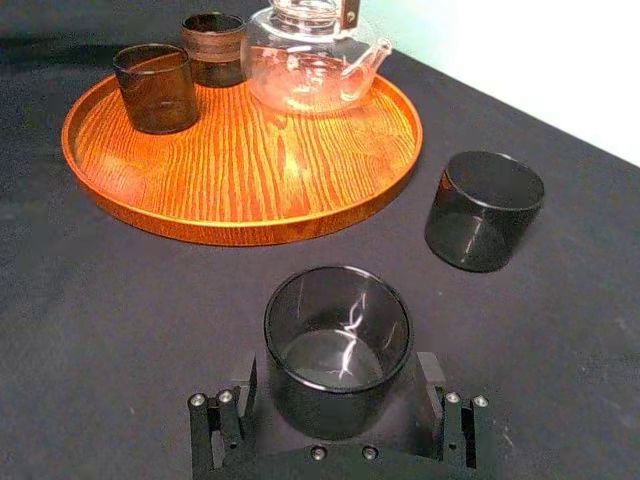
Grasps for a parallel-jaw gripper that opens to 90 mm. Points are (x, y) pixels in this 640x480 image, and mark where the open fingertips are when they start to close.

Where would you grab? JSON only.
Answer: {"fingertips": [[247, 334], [423, 363]]}

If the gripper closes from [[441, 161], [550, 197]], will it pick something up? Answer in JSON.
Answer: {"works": false, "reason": "misses"}

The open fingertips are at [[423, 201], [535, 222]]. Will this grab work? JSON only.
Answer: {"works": true}

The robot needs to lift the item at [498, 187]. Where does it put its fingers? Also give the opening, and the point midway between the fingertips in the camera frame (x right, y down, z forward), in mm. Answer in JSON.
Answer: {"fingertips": [[421, 190], [542, 235]], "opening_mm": 85, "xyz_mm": [109, -24, 272]}

